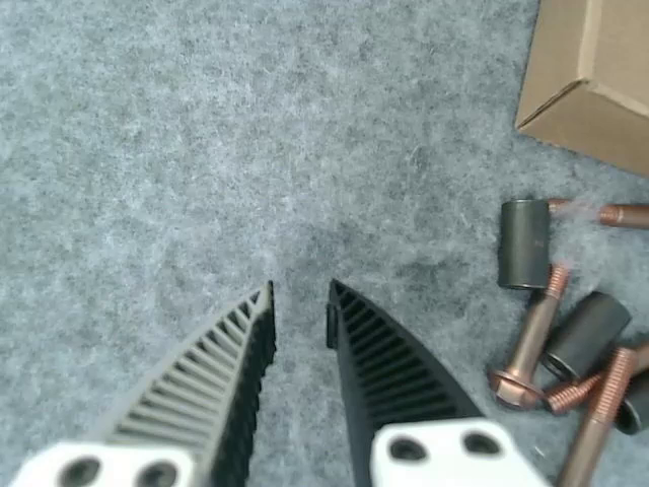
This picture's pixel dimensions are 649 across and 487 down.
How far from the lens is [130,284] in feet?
0.584

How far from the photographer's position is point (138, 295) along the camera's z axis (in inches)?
6.98

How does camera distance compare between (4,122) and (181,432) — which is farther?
(4,122)

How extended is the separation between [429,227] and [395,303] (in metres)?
0.035

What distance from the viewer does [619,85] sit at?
0.209 m

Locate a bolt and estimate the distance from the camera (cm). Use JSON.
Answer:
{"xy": [532, 340], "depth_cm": 17.3}

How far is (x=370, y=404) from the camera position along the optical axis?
0.292 feet

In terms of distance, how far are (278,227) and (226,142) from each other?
4.4 cm

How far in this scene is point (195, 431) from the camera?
0.081m

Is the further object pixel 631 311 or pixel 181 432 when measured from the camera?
pixel 631 311

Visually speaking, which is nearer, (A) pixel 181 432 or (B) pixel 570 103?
(A) pixel 181 432

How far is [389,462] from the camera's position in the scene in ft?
0.236

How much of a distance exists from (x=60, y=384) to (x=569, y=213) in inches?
8.23

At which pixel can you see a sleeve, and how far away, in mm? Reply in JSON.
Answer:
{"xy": [526, 245], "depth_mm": 177}

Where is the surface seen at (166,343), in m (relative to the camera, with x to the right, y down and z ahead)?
(-0.060, 0.036, 0.174)

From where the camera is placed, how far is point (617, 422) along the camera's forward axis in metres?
0.173

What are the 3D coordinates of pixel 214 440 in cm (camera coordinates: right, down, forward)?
(-1.9, 3.3, 7.9)

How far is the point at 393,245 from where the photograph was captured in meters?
0.187

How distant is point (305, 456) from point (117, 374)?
0.076 m
